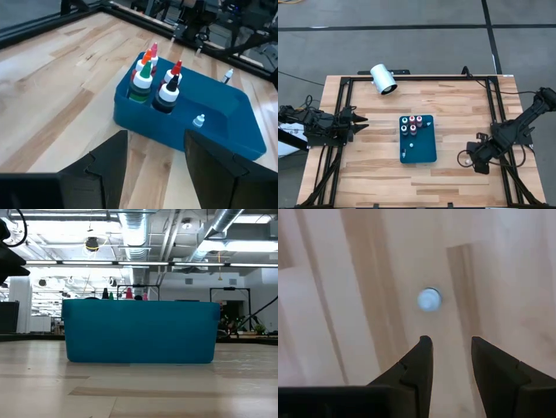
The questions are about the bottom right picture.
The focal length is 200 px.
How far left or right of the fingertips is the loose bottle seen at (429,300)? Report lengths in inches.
left 0.5
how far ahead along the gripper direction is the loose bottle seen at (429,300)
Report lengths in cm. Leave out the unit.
4.7
